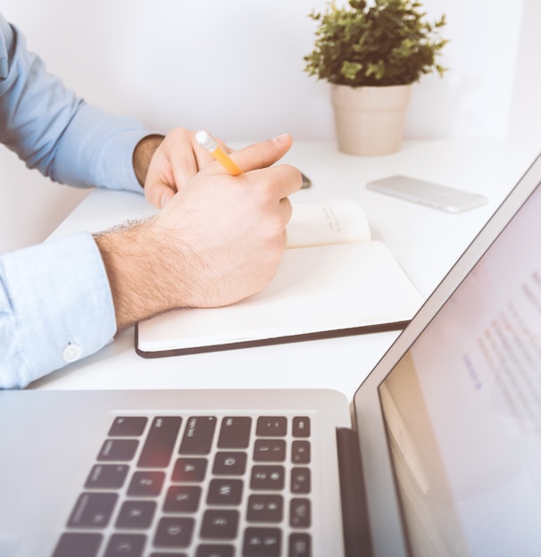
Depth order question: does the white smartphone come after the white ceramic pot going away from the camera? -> No.
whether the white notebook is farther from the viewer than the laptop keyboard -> Yes.
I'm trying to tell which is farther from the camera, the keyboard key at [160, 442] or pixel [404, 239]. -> Seen from the camera, of the keyboard key at [160, 442] and pixel [404, 239] the further one is pixel [404, 239].
